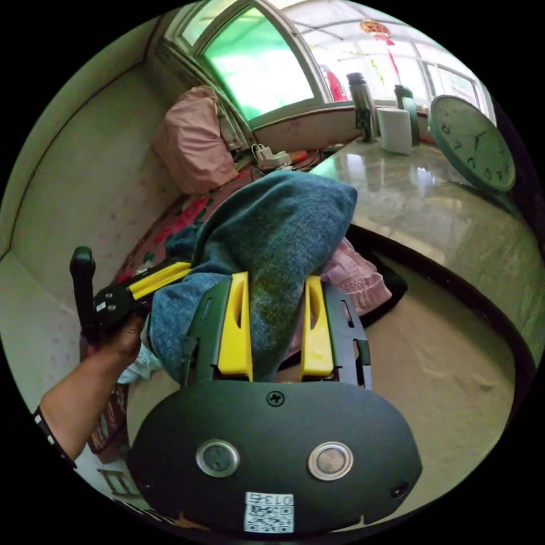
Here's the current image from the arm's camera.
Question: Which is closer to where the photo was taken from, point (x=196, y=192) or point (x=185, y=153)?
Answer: Point (x=185, y=153).

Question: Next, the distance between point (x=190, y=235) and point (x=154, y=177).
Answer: 183.5 cm.

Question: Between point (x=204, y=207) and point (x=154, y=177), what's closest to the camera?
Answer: Point (x=204, y=207).

